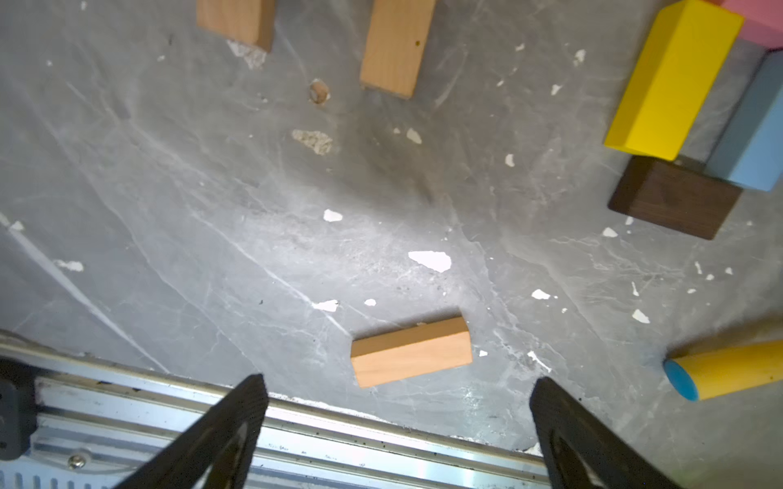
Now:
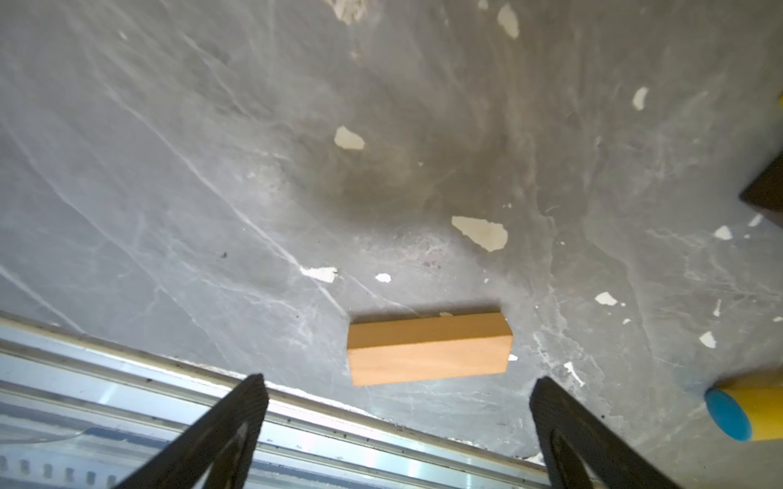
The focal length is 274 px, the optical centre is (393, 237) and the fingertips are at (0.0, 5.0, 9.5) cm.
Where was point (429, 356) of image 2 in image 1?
[412, 356]
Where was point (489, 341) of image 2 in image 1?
[453, 337]
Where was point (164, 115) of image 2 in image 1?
[223, 221]
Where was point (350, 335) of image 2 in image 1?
[353, 349]
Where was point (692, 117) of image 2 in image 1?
[549, 164]
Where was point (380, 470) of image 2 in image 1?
[400, 474]
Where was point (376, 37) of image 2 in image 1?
[339, 158]
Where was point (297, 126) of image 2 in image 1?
[300, 213]
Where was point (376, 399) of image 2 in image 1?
[383, 404]
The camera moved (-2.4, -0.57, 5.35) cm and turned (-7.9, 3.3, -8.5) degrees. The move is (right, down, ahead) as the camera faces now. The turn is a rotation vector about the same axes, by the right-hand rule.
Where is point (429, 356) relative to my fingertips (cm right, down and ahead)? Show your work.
In image 1: (412, 356)
Lens distortion: small
Corrected for the turn = (412, 356) rotated by (7.9, -3.3, 8.5) degrees = (381, 314)
Shift in x = 381 − 429 = -48 px
Pixels from centre = 381 − 393 = -12 px
Depth = (focal length × move right − pixels from centre × move ahead) / shift = (274 × (-2.4) − (-12) × 5.35) / (-48) = (-657.6 − (-64.2)) / (-48) = -593.4 / (-48) = 12.4 cm
Right of the camera ≈ 1.7 cm
Down from the camera ≈ 5.1 cm
Offset = (right, down, depth) − fingertips = (1.7, 5.1, 12.4) − (0.0, 5.0, 9.5) = (1.7, 0.1, 2.9) cm
Between the fingers? no
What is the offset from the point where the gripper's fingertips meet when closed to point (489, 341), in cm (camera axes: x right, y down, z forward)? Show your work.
In image 1: (453, 337)
Lens distortion: small
Corrected for the turn = (453, 337) rotated by (7.9, -3.3, 8.5) degrees = (423, 302)
Shift in x = 423 − 489 = -66 px
Pixels from centre = 423 − 393 = 30 px
Depth = (focal length × move right − pixels from centre × move ahead) / shift = (274 × (-2.4) − 30 × 5.35) / (-66) = (-657.6 − 160.5) / (-66) = -818.1 / (-66) = 12.4 cm
Right of the camera ≈ 4.4 cm
Down from the camera ≈ 4.4 cm
Offset = (right, down, depth) − fingertips = (4.4, 4.4, 12.4) − (0.0, 5.0, 9.5) = (4.4, -0.6, 2.9) cm
Between the fingers? no
